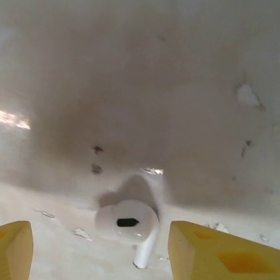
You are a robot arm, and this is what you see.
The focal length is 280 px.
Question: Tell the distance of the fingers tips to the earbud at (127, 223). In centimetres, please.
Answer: 1.1

